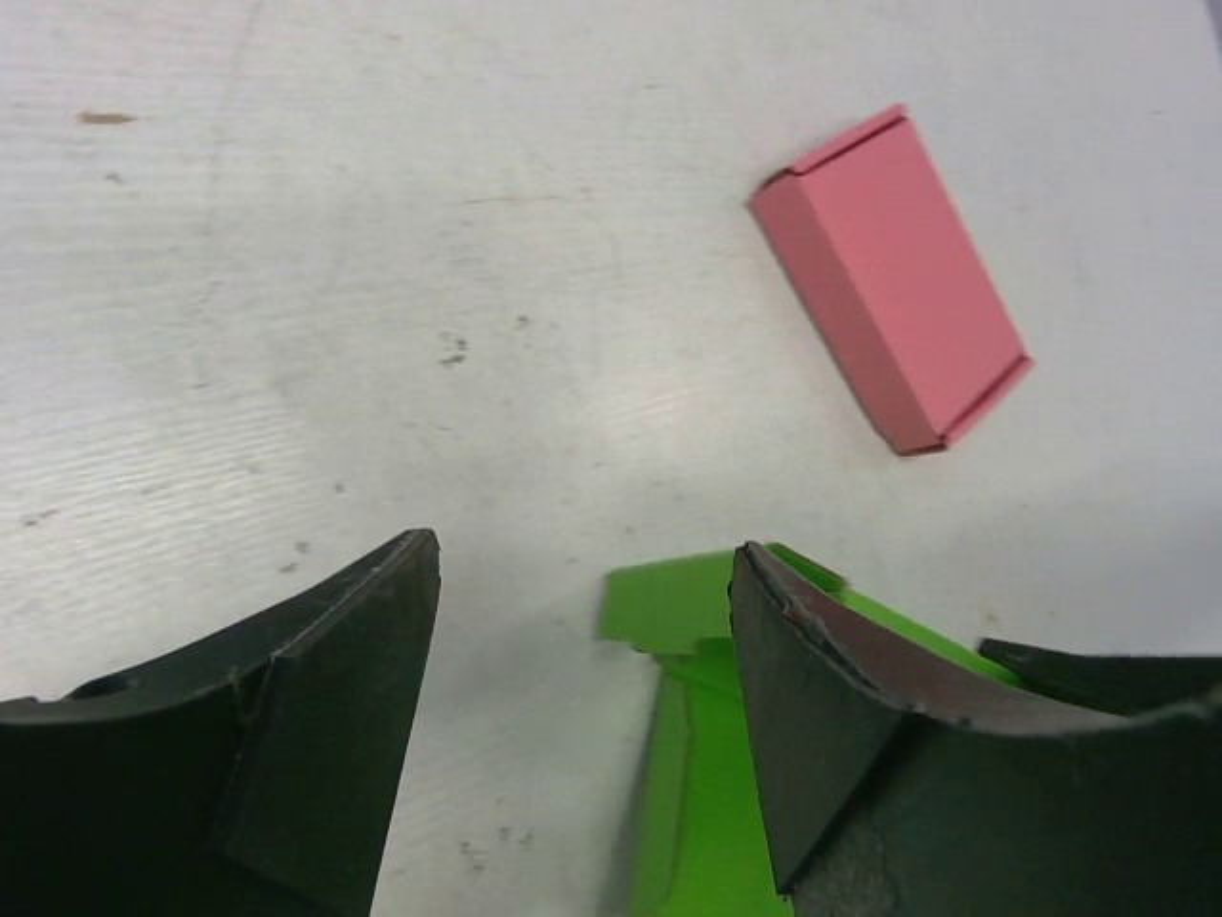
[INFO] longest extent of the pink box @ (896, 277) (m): 0.127
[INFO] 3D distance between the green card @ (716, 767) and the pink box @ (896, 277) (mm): 201
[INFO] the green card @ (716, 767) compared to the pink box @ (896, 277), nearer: green card
